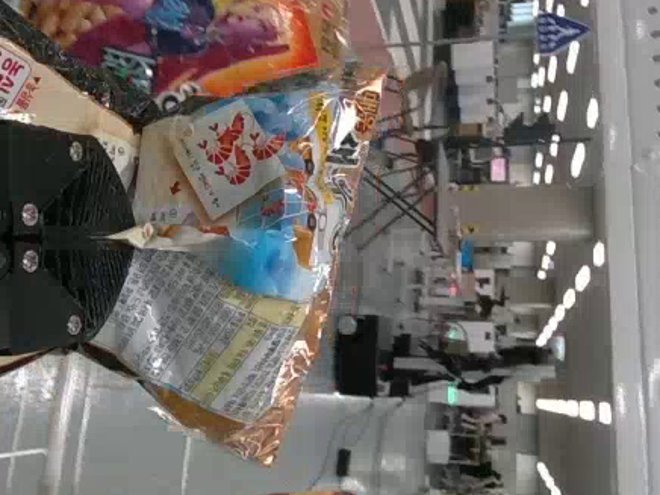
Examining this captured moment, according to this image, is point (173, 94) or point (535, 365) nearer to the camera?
point (173, 94)

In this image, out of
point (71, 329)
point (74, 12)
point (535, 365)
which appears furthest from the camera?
point (535, 365)

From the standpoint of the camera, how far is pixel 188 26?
366mm

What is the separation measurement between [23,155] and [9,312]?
1.32 inches

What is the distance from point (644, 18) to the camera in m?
0.347

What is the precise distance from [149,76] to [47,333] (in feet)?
0.825

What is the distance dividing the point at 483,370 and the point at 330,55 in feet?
13.028

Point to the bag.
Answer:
(199,351)

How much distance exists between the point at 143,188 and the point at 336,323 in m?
4.024

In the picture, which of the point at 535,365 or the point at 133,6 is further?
the point at 535,365

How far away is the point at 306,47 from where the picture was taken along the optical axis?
39.1 centimetres

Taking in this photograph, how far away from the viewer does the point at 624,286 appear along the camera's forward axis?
31.8cm

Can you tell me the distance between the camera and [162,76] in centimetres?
35.5

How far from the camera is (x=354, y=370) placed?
407.7 centimetres

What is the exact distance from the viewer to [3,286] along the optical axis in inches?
4.83

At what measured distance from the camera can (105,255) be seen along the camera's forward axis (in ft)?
0.516

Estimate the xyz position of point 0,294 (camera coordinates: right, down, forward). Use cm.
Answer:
(-6.7, 1.0, 12.2)

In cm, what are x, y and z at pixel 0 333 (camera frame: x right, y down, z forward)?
(-6.8, 1.8, 12.3)
